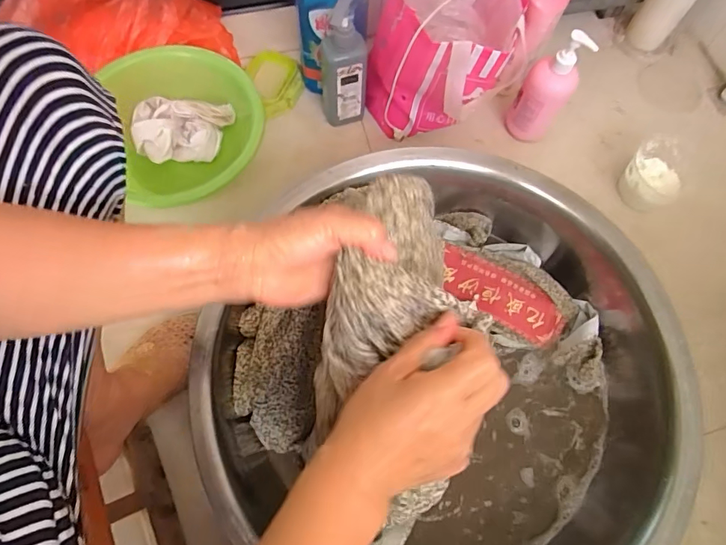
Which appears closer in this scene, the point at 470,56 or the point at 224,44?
the point at 470,56

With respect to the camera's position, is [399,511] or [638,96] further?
[638,96]

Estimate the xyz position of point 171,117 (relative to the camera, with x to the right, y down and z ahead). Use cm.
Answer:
(-30.4, -24.6, 72.2)

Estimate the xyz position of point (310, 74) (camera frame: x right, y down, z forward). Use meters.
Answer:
(-0.085, -0.323, 0.745)

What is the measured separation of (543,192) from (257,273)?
0.41 metres

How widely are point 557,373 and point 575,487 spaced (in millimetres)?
137

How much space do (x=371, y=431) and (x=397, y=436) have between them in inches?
0.69

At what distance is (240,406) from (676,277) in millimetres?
654

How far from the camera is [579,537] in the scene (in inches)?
22.20

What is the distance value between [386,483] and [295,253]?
16.5 centimetres

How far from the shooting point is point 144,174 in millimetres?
700

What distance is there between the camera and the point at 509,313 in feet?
2.03

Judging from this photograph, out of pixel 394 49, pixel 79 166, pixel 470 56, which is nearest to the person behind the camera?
pixel 79 166

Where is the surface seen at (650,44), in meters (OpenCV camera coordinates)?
(0.530, -0.421, 0.843)

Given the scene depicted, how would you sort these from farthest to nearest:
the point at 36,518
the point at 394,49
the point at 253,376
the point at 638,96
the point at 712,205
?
the point at 638,96 → the point at 712,205 → the point at 394,49 → the point at 253,376 → the point at 36,518

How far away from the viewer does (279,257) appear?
1.056 ft

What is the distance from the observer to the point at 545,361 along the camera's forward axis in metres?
0.61

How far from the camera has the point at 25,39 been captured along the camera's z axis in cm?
33.9

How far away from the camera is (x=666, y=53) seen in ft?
2.78

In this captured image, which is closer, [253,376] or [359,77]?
[253,376]

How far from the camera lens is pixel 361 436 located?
297mm

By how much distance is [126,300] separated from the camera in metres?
0.31

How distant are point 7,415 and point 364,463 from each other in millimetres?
259
